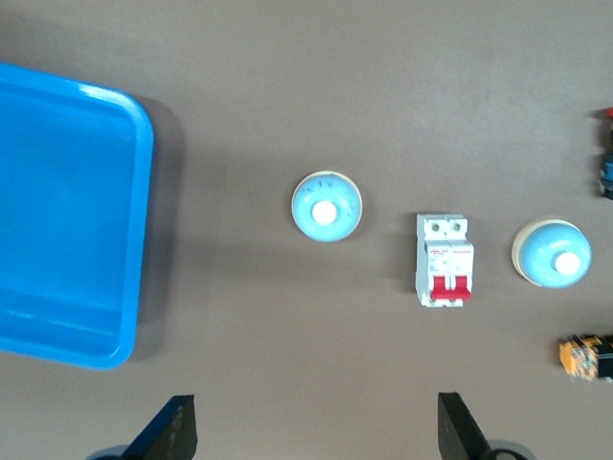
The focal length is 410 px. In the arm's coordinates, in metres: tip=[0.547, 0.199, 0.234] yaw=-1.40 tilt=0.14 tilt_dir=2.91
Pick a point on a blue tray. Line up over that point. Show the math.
Blue tray: at (77, 139)
Going straight down, the gripper lands at: (343, 252)
Gap right in the image ≈ -0.241 m
Gap up in the image ≈ 0.109 m
Image right, in the arm's axes = (cos(yaw), sin(yaw)) = (cos(-1.40), sin(-1.40)) = (0.170, -0.985)
Image up, in the arm's axes = (-sin(yaw), cos(yaw)) = (0.985, 0.170)
Move = gap right · image right + gap up · image up = -0.241 · (0.170, -0.985) + 0.109 · (0.985, 0.170) = (0.066, 0.256) m
New position = tip + move = (0.547, 0.199) + (0.066, 0.256) = (0.613, 0.455) m
Distance to move = √(0.066² + 0.256²) = 0.264 m
Already lined up (within 0.02 m)? 0.264 ≥ 0.02, so no
